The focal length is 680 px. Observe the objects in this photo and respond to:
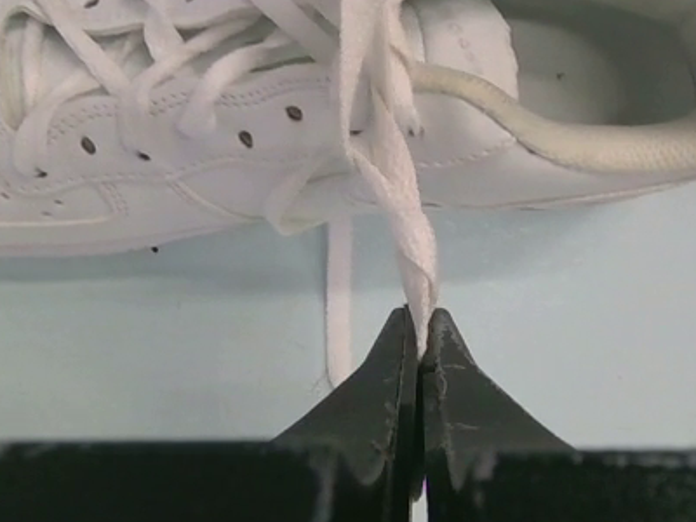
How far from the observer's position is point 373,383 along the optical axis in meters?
0.101

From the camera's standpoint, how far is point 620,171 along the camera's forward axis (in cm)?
15.9

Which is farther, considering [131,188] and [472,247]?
[472,247]

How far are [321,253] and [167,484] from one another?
210mm

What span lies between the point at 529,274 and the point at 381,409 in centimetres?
17.5

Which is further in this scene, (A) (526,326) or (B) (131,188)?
(A) (526,326)

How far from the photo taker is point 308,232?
0.243 meters

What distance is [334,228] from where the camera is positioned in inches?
9.61

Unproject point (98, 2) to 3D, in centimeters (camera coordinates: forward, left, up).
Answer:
(16.7, 5.9, 6.1)

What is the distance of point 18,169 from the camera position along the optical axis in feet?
0.545

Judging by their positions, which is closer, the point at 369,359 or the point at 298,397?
the point at 369,359

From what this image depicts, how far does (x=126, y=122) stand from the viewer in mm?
156

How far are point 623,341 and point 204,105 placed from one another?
18.9 cm

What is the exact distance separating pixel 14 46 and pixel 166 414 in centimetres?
12.7

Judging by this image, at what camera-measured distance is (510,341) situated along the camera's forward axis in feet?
0.830

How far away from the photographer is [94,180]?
0.171 metres

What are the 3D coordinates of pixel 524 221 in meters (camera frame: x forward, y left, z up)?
(0.252, -0.067, 0.015)
